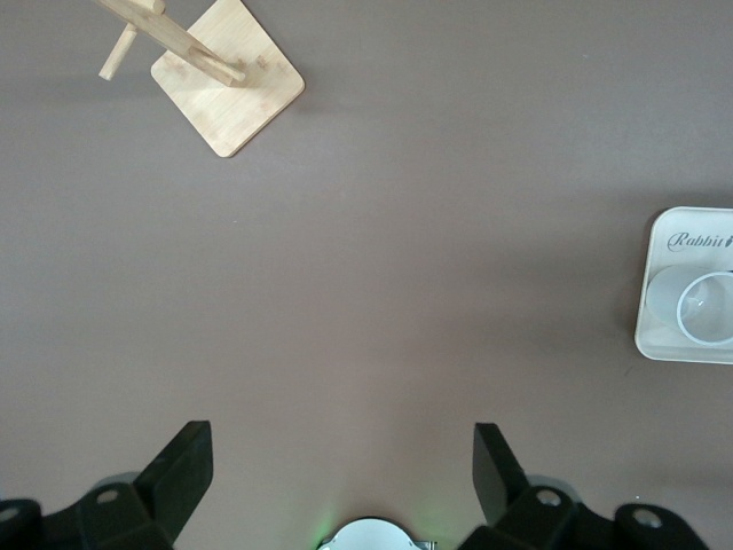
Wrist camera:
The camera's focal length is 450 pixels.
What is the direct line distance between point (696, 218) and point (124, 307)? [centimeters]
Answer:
85.2 cm
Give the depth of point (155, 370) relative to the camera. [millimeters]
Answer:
707 mm
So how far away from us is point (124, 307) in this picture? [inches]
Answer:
27.2 in
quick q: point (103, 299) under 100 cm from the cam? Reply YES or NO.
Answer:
YES
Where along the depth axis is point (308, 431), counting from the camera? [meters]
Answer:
0.707 m
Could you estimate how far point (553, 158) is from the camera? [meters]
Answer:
0.612 m
